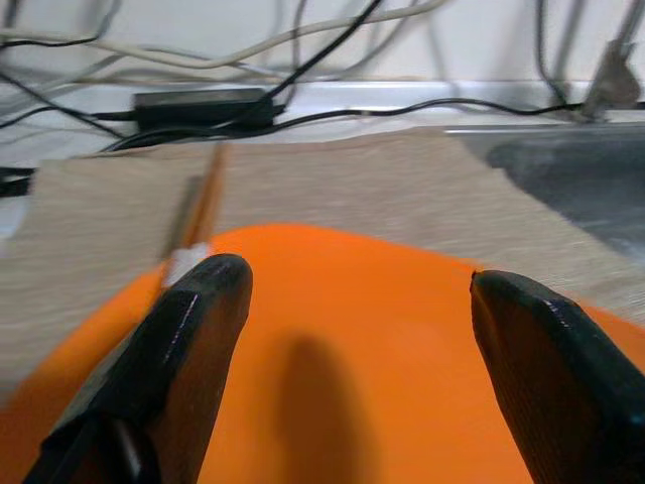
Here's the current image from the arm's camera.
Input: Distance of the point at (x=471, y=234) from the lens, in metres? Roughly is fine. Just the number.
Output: 0.25
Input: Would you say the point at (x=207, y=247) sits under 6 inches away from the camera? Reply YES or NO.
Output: NO
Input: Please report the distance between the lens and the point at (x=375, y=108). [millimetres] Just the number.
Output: 480
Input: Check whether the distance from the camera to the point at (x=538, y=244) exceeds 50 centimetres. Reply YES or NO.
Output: NO
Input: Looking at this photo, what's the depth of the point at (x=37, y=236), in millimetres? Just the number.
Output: 231
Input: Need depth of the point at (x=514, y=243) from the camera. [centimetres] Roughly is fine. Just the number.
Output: 25
